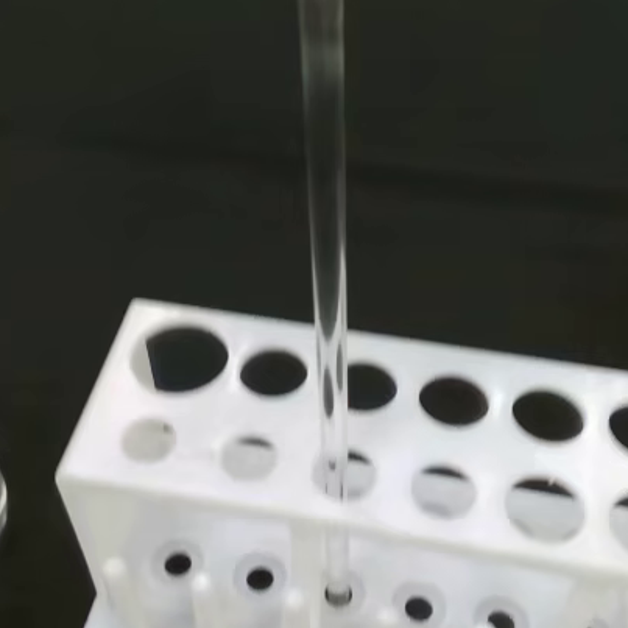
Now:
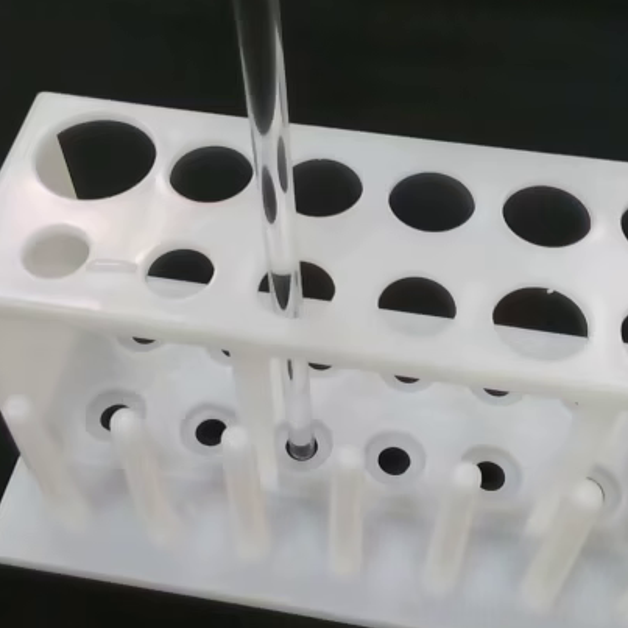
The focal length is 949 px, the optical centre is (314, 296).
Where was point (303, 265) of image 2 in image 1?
[350, 454]
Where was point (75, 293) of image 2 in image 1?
[166, 476]
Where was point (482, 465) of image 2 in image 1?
[495, 617]
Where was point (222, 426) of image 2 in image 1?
[270, 575]
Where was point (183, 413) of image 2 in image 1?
[235, 561]
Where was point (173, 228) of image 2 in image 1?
[244, 419]
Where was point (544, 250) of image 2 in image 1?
[546, 443]
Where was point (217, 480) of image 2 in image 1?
[267, 627]
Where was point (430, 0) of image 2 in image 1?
[445, 185]
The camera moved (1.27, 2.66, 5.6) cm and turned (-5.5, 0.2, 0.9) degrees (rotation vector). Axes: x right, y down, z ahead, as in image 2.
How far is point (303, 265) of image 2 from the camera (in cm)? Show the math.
In image 1: (350, 454)
Lens distortion: small
Corrected for the turn = (350, 454) rotated by (5.5, -0.2, -0.9) degrees = (348, 361)
Parallax in y = 361 − 265 = 96 px
Pixels from centre = 361 − 296 = 65 px
Depth = (focal length × move down − pixels from centre × move ahead) ÷ parallax = (949 × 2.66 − 65 × 5.6) ÷ 96 = (2524.34 − 364) ÷ 96 = 2160.34 ÷ 96 = 22.5 cm
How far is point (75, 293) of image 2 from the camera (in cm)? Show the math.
In image 1: (166, 476)
Lens distortion: small
Corrected for the turn = (166, 476) rotated by (5.5, -0.2, -0.9) degrees = (167, 385)
Parallax in x = 167 − 75 = 92 px
Pixels from centre = 167 − 314 = -147 px
Depth = (focal length × move right − pixels from centre × move ahead) ÷ parallax = (949 × 1.27 − (-147) × 5.6) ÷ 92 = (1205.23 − (-823.2)) ÷ 92 = 2028.43 ÷ 92 = 22.0 cm
